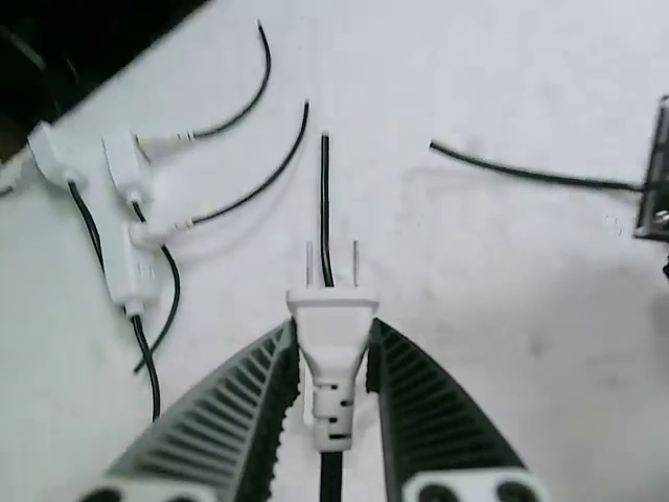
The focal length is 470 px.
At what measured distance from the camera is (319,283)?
27.5 cm

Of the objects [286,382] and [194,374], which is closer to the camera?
[286,382]

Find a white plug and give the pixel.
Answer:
[331,309]

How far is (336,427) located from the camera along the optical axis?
0.120m

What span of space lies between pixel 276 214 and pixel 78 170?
142mm

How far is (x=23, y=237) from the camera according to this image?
1.087ft

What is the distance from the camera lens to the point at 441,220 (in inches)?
10.62

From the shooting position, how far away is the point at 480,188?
0.896 ft

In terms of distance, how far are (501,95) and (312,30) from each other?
0.130 metres

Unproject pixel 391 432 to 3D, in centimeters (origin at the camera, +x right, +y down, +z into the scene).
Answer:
(1.3, 3.6, 9.3)

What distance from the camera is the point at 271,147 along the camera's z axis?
30.4 cm

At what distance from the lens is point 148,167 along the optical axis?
1.051 feet

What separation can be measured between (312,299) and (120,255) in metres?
0.202

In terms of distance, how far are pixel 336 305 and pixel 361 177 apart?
0.166m

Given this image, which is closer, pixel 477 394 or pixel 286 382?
pixel 286 382

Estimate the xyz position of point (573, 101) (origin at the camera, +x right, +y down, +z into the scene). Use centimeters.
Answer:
(14.1, -8.2, 27.1)

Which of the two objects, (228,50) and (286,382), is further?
(228,50)

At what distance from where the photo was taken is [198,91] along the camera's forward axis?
32.7cm
